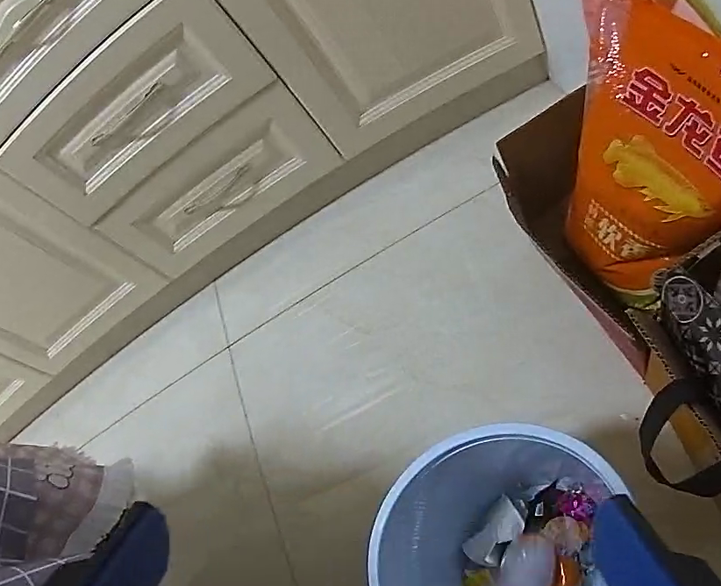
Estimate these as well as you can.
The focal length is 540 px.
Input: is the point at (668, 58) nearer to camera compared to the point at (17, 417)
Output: Yes.
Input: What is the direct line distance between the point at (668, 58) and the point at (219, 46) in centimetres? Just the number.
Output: 56.3
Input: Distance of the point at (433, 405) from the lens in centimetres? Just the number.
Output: 77.1
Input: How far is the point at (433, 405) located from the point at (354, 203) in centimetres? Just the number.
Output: 41.4
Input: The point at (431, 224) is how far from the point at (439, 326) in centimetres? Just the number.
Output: 18.8
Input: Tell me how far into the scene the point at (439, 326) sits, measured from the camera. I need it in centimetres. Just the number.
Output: 82.0
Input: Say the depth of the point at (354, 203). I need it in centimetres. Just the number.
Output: 99.5
